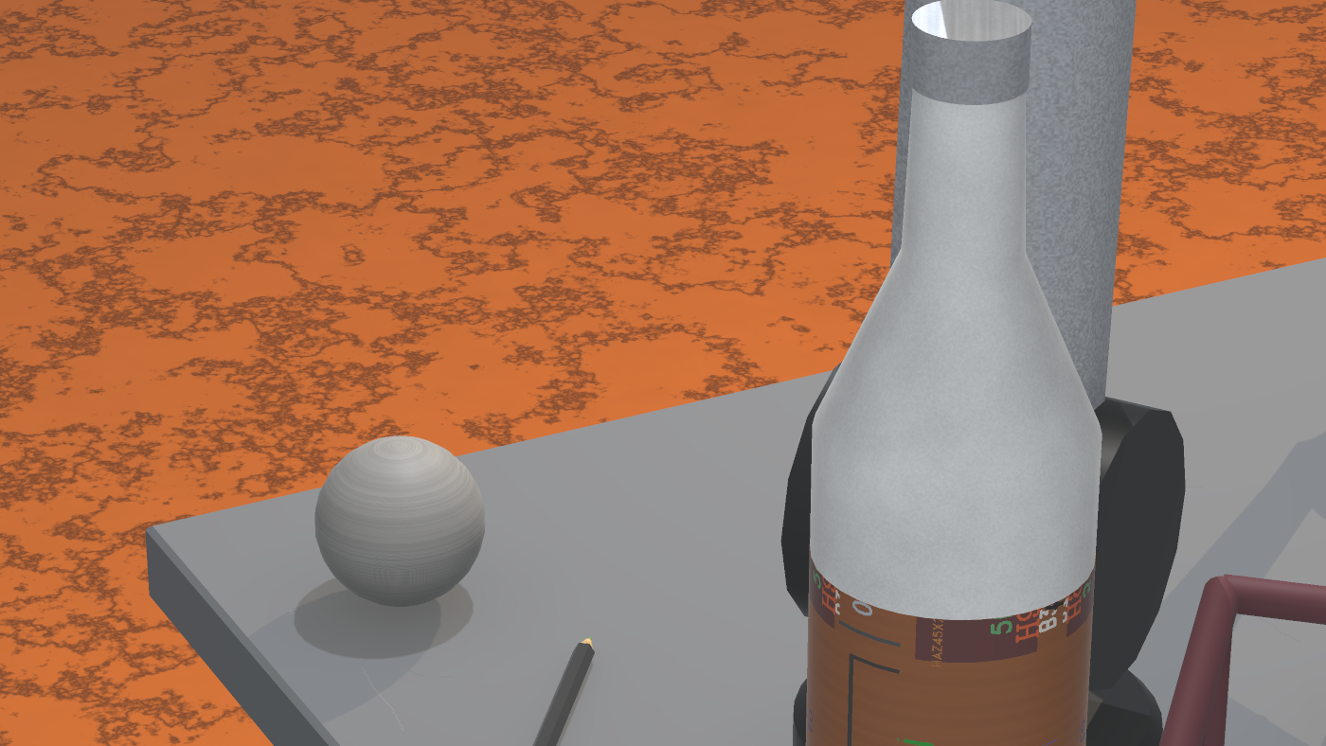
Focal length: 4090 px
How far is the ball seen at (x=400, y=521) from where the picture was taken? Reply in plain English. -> 1.34 m or so.
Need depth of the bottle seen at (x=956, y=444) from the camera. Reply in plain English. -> The camera is 1.04 m from the bottle seen at (x=956, y=444).
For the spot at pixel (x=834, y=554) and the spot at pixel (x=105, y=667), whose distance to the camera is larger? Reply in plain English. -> The spot at pixel (x=105, y=667) is farther.
